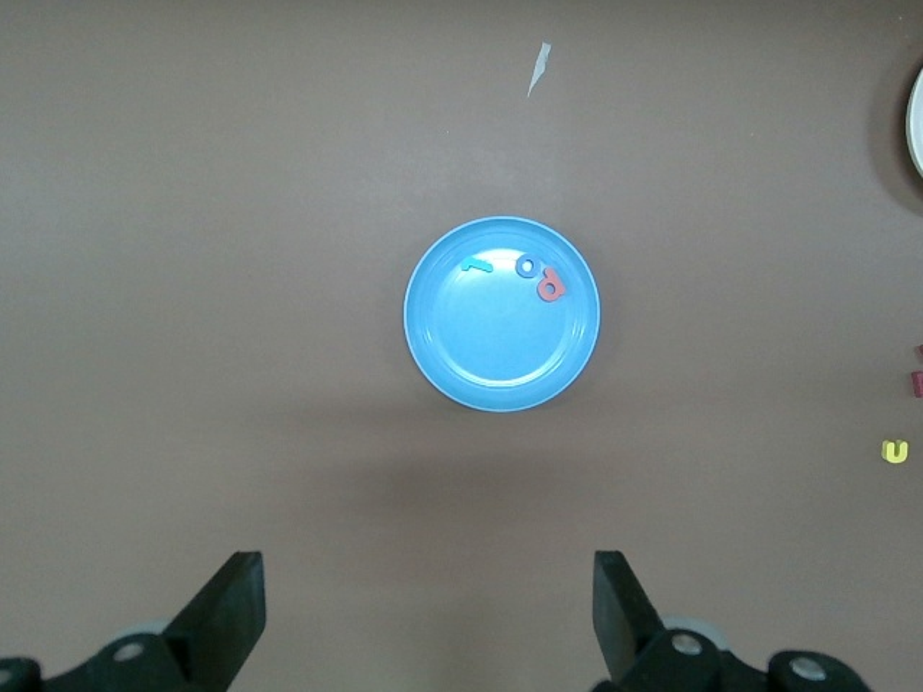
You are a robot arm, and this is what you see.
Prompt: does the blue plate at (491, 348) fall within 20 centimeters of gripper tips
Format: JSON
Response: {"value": false}

